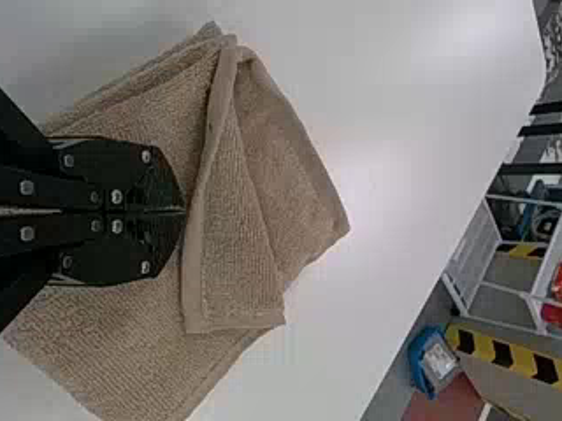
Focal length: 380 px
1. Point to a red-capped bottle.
No red-capped bottle in this image.
2. Which of the two, the spot at (552, 330) or the spot at (257, 183), is further from the camera?
The spot at (552, 330).
3. Where in the image can you see the towel?
(136, 349)
